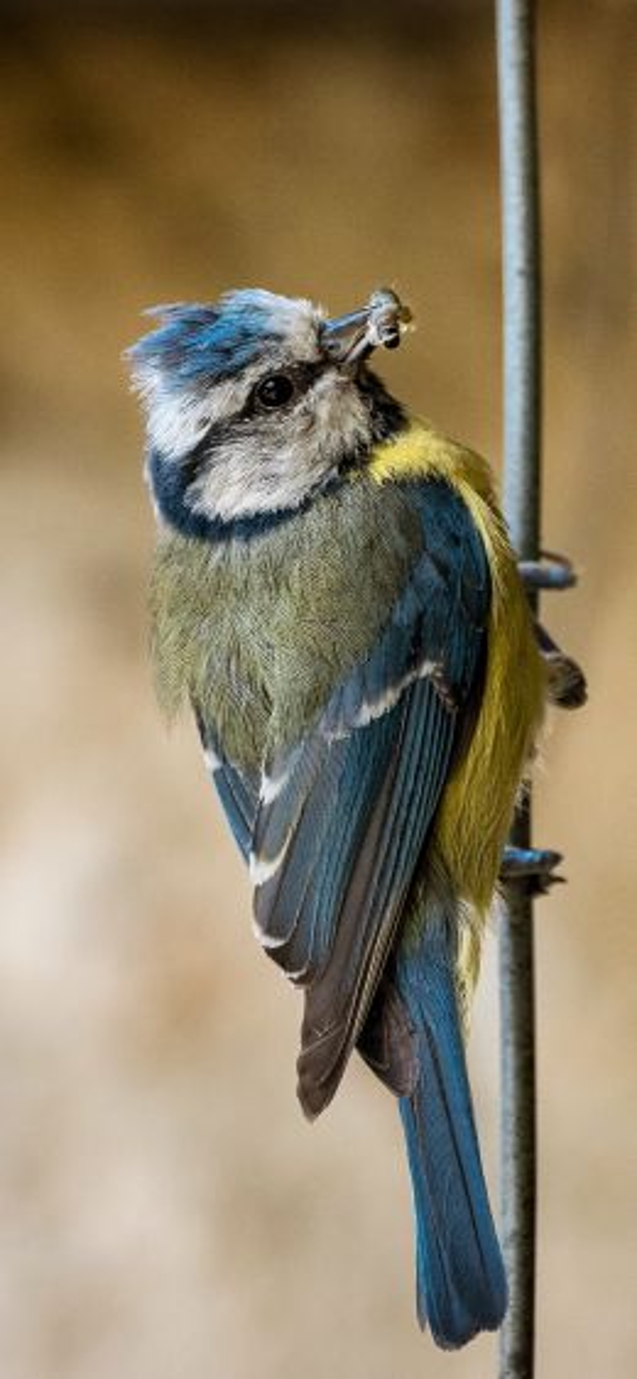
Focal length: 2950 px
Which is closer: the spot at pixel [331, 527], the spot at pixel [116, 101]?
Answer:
the spot at pixel [331, 527]
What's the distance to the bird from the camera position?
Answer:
12.0 inches
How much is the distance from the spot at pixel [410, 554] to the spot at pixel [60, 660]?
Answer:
4.0 inches
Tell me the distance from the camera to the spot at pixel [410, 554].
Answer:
12.4 inches
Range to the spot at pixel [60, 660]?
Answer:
16.0 inches
